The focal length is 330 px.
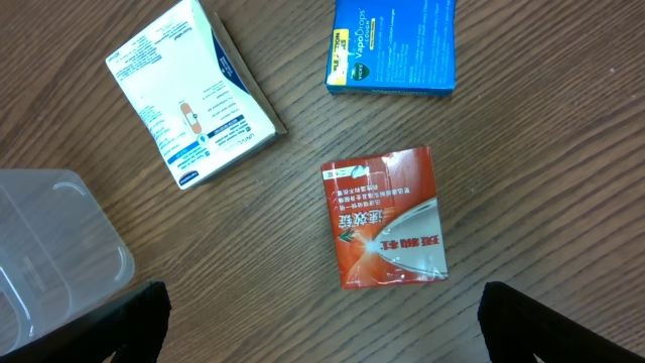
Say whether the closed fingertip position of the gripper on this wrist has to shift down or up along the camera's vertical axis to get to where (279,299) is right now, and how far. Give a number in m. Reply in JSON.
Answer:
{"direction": "down", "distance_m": 0.061}

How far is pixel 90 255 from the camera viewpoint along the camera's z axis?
0.240 metres

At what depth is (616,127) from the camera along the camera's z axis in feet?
0.701

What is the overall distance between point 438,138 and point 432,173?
0.039 metres

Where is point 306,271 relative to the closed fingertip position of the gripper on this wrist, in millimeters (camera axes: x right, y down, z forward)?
(-10, 37, 160)

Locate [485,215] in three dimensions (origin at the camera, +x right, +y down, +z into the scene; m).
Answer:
(0.118, 0.025, 0.231)

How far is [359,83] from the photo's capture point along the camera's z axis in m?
0.211

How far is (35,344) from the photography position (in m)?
0.061

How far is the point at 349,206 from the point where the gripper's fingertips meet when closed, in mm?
124

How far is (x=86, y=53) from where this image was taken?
27.4 cm

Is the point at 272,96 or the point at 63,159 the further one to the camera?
the point at 63,159

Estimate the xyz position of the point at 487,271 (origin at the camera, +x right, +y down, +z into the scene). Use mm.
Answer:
(120, 66, 233)

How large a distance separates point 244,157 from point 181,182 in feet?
0.150

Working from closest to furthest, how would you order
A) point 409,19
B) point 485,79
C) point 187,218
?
point 409,19
point 485,79
point 187,218

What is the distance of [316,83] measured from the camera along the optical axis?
244 mm

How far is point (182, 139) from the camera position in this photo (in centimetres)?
22.1

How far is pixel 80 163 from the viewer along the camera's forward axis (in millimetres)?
282

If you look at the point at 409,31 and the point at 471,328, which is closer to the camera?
the point at 409,31

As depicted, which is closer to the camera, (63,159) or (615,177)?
(615,177)

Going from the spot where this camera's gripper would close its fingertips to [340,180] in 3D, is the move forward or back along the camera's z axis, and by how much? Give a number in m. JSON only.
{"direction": "forward", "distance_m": 0.121}

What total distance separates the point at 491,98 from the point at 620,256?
0.450 ft

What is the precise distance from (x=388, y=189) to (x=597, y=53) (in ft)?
0.537

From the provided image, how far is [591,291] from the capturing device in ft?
0.732

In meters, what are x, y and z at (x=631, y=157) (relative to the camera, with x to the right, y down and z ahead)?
(0.205, -0.015, 0.214)

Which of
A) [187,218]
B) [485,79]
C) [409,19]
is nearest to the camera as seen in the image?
[409,19]

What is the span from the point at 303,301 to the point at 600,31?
27.8 centimetres

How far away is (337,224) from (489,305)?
0.134 metres
